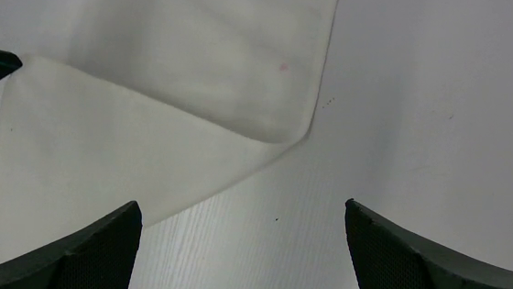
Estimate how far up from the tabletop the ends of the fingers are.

The fingertips are 7.8 in off the tabletop.

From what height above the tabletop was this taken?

The camera is 13.5 in above the tabletop.

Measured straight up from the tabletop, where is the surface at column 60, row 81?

Measured up from the tabletop, the surface at column 60, row 81 is at 0.0 in.

